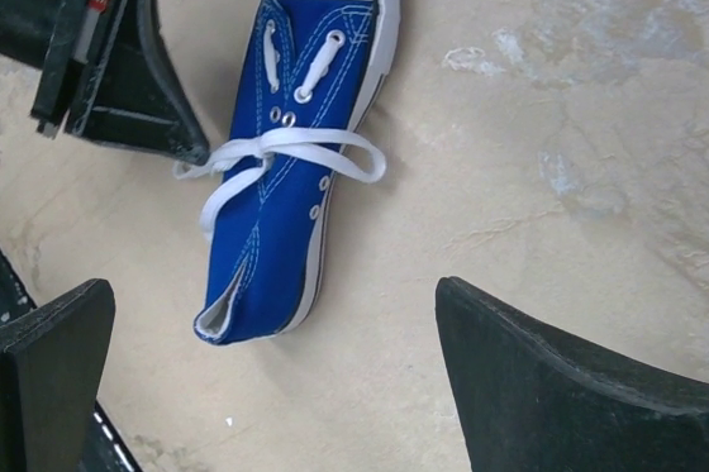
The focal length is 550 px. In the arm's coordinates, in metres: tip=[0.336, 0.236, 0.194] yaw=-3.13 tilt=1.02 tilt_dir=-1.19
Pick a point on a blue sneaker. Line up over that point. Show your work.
Blue sneaker: at (326, 25)
Going straight down, the gripper lands at: (441, 264)
Offset right in the image: about -0.047 m
Offset up in the image: about 0.128 m
Image right, in the arm's axes = (cos(yaw), sin(yaw)) = (cos(-3.13), sin(-3.13)) = (-1.000, -0.012)
Image up, in the arm's axes = (-sin(yaw), cos(yaw)) = (0.012, -1.000)
Move = offset right * image right + offset up * image up = -0.047 * (-1.000, -0.012) + 0.128 * (0.012, -1.000) = (0.049, -0.127) m
New position = tip + move = (0.336, 0.236) + (0.049, -0.127) = (0.385, 0.109) m
Distance to move = sqrt(0.049^2 + (-0.127)^2) = 0.136 m
Lined up to begin with (within 0.02 m)? 0.136 >= 0.02, so no
